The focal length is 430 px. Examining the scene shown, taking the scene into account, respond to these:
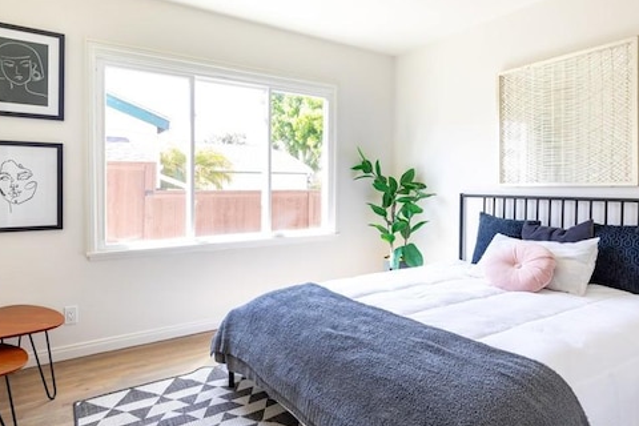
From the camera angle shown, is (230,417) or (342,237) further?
(342,237)

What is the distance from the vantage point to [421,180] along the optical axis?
164 inches

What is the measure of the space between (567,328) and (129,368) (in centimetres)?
251

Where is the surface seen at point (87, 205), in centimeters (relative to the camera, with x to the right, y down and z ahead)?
(-157, -5, 289)

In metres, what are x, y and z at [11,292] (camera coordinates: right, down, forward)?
(-1.93, 0.50, 2.68)

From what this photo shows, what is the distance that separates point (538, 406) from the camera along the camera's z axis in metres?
1.29

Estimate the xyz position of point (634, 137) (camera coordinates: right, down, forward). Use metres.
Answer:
(1.93, -0.46, 2.61)

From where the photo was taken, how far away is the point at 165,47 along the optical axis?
3158 millimetres

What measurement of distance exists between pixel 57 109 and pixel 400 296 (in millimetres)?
2453

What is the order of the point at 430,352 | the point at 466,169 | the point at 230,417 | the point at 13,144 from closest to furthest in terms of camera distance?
the point at 430,352
the point at 230,417
the point at 13,144
the point at 466,169

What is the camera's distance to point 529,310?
2025 millimetres

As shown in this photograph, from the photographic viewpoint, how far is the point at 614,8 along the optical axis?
2721 millimetres

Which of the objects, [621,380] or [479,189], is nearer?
[621,380]

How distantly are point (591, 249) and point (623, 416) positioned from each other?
1.13m

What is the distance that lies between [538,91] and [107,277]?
11.1ft

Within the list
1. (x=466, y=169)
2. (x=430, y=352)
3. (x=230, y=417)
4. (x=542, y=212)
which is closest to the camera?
(x=430, y=352)

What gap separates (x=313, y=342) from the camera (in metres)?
1.83

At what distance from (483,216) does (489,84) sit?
1122mm

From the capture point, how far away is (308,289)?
2423mm

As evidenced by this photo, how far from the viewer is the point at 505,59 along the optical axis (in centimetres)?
337

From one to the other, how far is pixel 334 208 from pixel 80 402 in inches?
99.6

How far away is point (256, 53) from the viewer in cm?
356

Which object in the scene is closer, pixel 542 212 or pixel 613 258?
pixel 613 258
